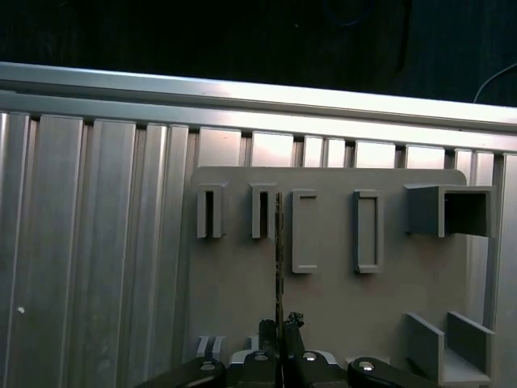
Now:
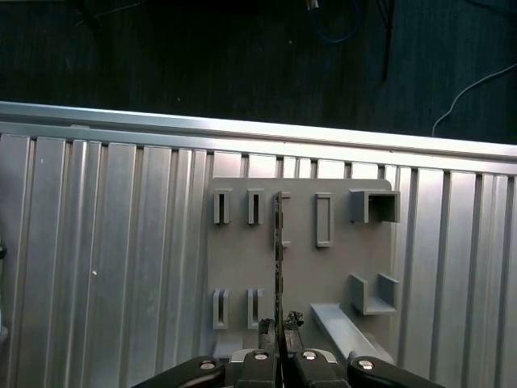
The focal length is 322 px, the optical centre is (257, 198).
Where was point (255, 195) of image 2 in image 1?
[263, 193]
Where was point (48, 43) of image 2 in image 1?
[27, 26]
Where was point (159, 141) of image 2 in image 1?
[117, 112]
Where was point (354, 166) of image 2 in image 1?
[409, 149]
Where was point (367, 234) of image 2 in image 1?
[431, 252]
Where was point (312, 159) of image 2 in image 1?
[347, 140]
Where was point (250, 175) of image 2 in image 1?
[254, 163]
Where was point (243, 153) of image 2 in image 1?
[244, 131]
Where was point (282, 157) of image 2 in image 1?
[302, 136]
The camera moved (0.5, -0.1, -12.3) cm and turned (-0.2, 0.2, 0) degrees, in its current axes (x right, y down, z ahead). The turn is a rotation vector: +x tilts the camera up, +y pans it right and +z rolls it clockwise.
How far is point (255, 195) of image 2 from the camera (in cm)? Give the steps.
Same point in image 1: (263, 193)
Lens distortion: small
Corrected for the turn = (263, 193) rotated by (0.2, -0.2, 0) degrees = (262, 192)
Parallax in x = 262 - 255 = 7 px, too small to triangulate
Depth by eye ~ 34.6 cm
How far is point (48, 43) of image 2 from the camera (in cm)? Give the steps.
Same point in image 1: (27, 26)
Lens distortion: small
Corrected for the turn = (27, 26) rotated by (0.2, -0.2, 0) degrees = (25, 24)
Parallax in x = 25 - 48 = -23 px
Pixels from centre = 25 - 257 = -232 px
Depth = (focal length * move right - pixels from centre * move ahead) / parallax = (322 * 0.5 - (-232) * (-12.3)) / (-23) = (161 - 2853.6) / (-23) = -2692.6 / (-23) = 117.1 cm
